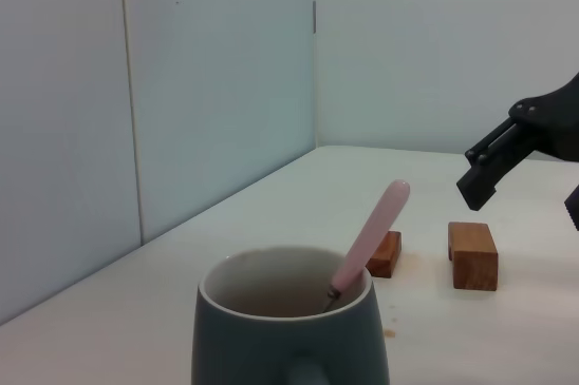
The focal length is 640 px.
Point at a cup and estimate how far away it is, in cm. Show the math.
Position in the image: (263, 332)
Opposite edges: (195, 315), (378, 315)
Apparent size = 378 - 195 = 183 px
Physical size ≈ 7.9 cm
Distance = focal length · physical size / apparent size = 640 · 7.9 / 183 = 27.6 cm
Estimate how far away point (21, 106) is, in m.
0.446
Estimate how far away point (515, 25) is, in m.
0.769
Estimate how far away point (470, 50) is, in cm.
79.6
